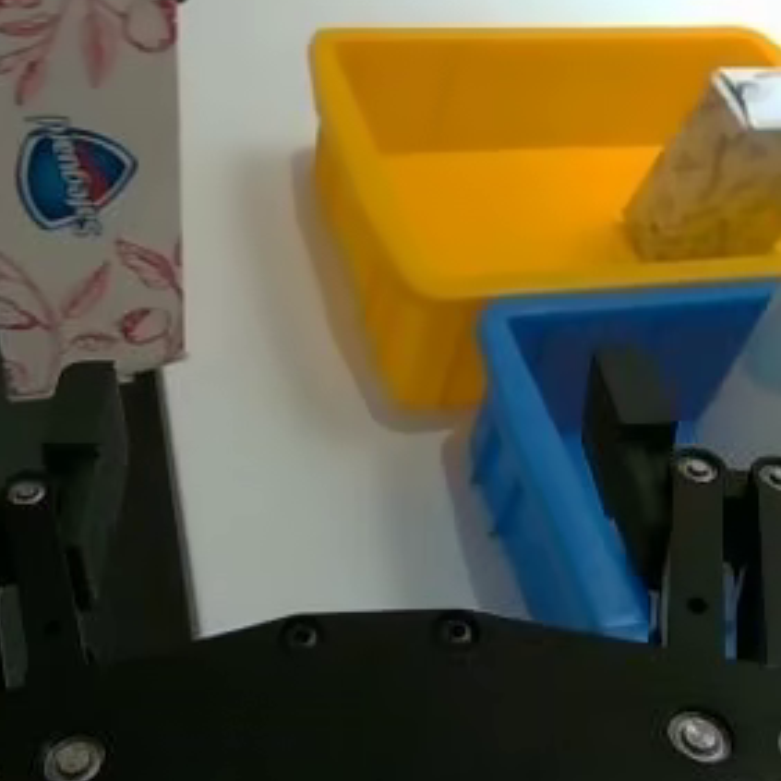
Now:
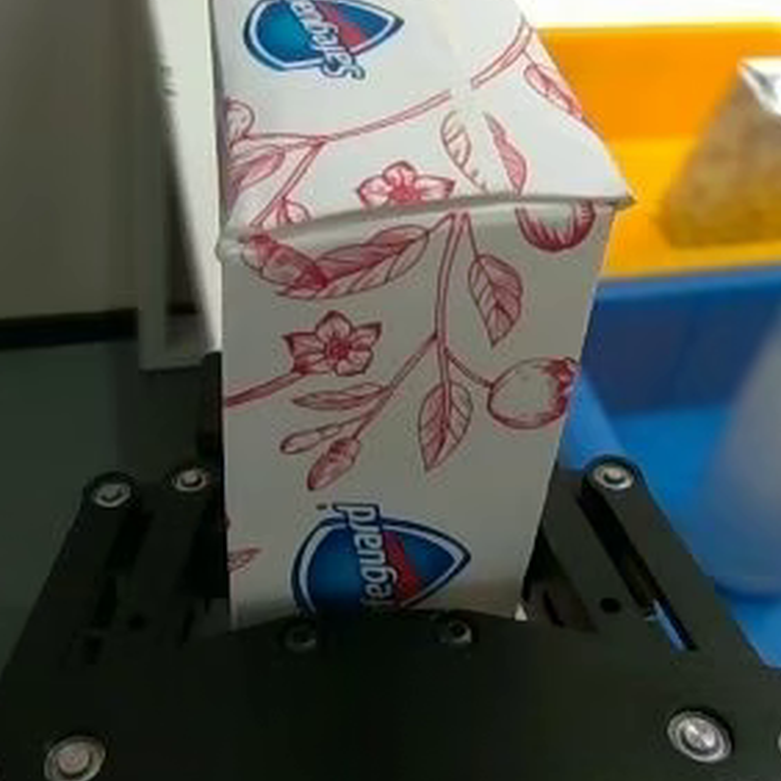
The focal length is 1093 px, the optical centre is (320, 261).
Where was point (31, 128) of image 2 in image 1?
out of view
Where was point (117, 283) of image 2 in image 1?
hidden
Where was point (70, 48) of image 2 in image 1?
hidden
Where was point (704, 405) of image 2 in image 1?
hidden
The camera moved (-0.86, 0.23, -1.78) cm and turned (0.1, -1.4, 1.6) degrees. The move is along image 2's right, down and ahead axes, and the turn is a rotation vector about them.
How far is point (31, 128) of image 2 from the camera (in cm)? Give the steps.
In image 1: out of view, so can't triangulate
Estimated depth ≈ 111.5 cm
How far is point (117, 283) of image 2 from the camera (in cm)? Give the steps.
In image 1: hidden, so can't triangulate
Estimated depth ≈ 128.9 cm
